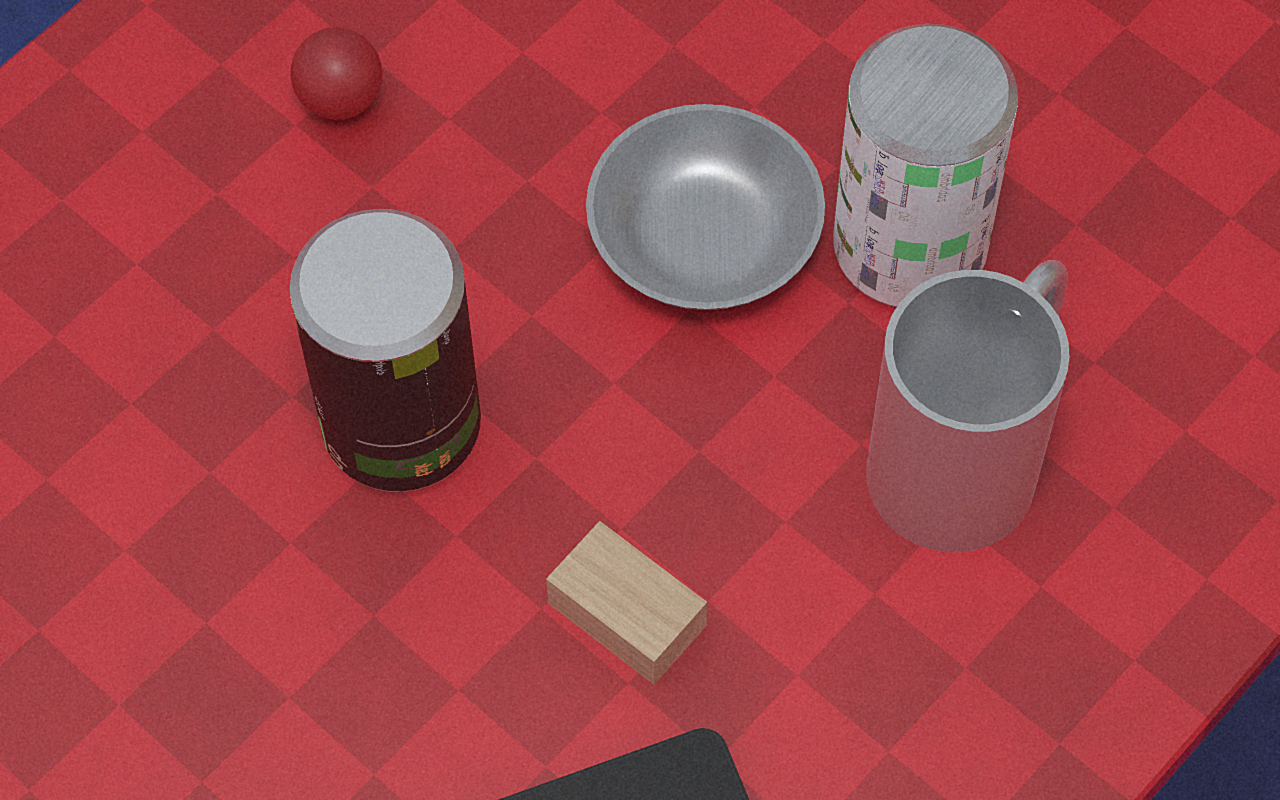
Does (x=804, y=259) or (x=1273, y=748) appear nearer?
(x=804, y=259)

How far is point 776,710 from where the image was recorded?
1.131 meters

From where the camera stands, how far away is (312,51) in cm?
123.0

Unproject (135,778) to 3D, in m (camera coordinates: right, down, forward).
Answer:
(-0.197, 0.148, 1.119)

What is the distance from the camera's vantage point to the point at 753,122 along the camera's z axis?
4.028 feet

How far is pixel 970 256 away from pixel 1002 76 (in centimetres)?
9.3

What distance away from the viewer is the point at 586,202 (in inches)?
47.58

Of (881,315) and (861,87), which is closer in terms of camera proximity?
(861,87)

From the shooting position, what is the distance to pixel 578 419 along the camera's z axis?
1.190 meters

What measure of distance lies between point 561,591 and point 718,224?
192 millimetres

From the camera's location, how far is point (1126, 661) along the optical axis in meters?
1.140

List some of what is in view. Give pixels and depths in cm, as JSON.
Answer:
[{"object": "ball", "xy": [336, 73], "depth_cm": 122.6}, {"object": "mug", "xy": [970, 377], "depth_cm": 116.7}]

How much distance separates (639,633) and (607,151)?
0.221 metres

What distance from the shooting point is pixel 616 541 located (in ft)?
3.734

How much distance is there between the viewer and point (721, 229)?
1.227 meters

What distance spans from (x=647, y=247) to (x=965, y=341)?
15.6 centimetres

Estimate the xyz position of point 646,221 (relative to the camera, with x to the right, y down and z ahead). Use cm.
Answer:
(0.3, -7.6, 122.9)
